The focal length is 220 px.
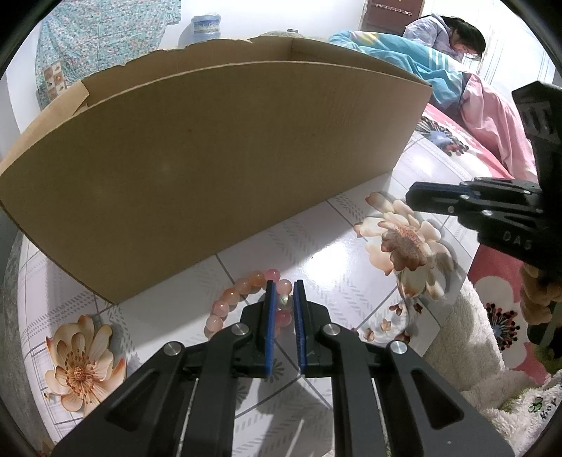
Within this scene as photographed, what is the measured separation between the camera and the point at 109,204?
0.201 ft

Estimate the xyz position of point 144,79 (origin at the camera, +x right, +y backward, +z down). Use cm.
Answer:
(-15.6, -15.9, -17.9)

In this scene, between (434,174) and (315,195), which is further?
(434,174)

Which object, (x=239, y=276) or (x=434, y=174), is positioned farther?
(x=434, y=174)

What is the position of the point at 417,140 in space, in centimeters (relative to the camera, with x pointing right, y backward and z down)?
(19.8, -24.5, -14.0)

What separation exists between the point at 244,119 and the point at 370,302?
5.02 inches

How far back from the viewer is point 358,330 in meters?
0.12

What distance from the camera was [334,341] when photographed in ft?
0.23

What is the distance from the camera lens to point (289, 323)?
11.8 cm

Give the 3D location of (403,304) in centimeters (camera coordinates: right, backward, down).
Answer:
(8.6, -13.0, 4.8)

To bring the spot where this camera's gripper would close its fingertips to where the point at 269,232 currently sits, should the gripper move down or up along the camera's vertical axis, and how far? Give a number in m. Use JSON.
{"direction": "up", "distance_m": 0.038}

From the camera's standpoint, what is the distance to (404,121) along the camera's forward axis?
0.14 m

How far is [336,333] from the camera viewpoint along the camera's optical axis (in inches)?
2.87

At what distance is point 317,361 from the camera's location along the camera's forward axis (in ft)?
0.21

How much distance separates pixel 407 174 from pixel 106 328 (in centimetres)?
31.8

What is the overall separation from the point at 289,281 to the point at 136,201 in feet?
0.32

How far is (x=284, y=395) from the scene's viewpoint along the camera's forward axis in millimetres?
94

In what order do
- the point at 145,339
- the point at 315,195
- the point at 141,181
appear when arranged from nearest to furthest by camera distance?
the point at 141,181
the point at 145,339
the point at 315,195

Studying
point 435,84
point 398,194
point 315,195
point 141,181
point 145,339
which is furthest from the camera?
point 435,84

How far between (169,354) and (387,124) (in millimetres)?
185

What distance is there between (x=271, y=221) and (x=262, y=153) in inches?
2.49

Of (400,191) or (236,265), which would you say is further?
(400,191)

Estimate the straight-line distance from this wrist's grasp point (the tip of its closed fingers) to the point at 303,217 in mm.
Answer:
62

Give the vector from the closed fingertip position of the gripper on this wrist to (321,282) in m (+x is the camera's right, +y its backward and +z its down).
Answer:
(0.026, -0.005, -0.005)

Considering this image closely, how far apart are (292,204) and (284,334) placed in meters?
0.08

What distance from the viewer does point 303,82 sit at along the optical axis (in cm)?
6.9

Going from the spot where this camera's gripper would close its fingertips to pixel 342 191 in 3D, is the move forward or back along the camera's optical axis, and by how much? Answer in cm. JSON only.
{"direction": "forward", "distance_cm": 5.0}
